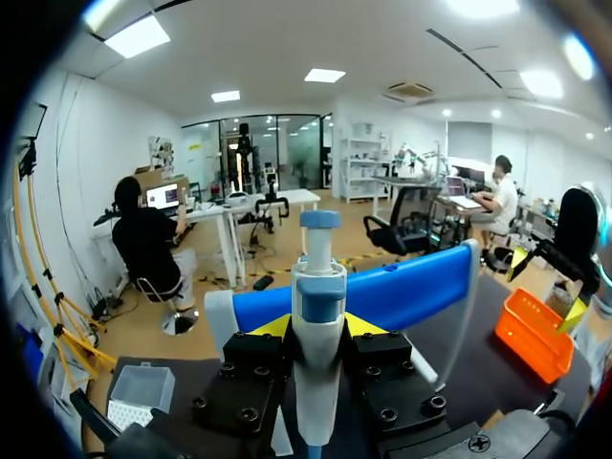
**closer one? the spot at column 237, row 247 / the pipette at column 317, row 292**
I'd say the pipette at column 317, row 292.

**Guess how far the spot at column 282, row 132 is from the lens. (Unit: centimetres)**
It's roughly 499.9 centimetres from the lens.

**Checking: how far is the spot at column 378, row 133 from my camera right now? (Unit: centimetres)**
I'd estimate 427.3 centimetres.

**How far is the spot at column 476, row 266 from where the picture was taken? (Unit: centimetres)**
About 19.8 centimetres.

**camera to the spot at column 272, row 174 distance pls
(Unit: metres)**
Its depth is about 1.369 metres.

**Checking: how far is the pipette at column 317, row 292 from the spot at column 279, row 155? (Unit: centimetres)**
roughly 573.1 centimetres

